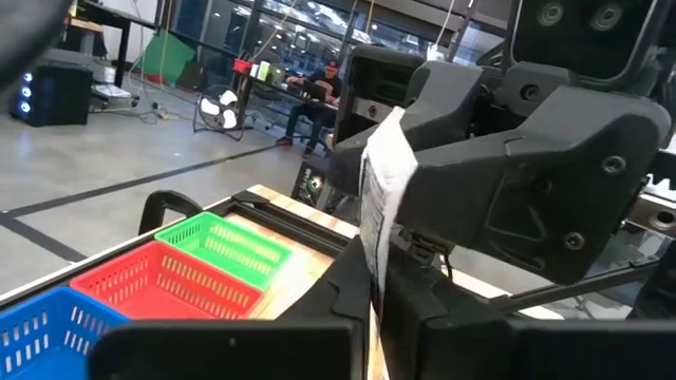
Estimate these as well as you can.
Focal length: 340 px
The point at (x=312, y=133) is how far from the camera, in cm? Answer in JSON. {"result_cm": 409.5}
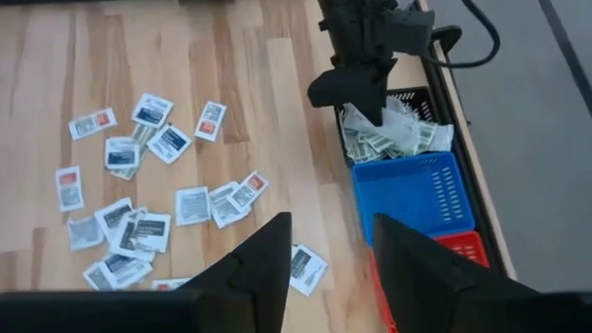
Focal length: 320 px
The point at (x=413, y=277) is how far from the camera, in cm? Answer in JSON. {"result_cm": 7.5}
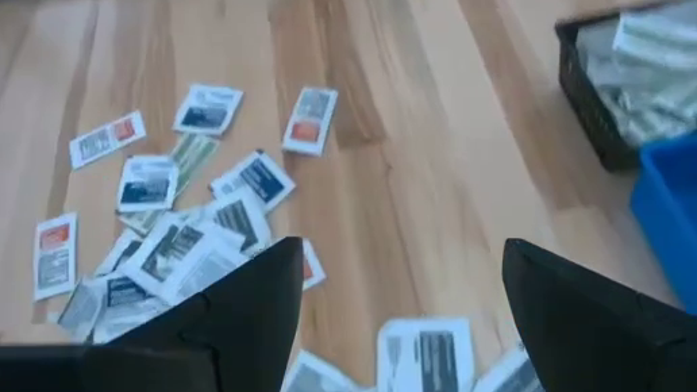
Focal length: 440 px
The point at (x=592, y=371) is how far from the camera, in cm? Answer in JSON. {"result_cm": 7.2}
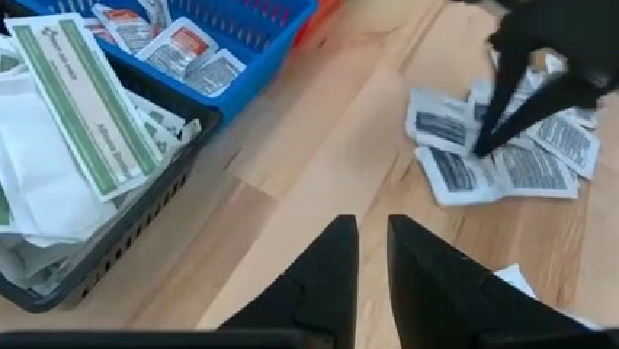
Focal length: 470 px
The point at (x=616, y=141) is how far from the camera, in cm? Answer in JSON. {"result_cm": 35.6}
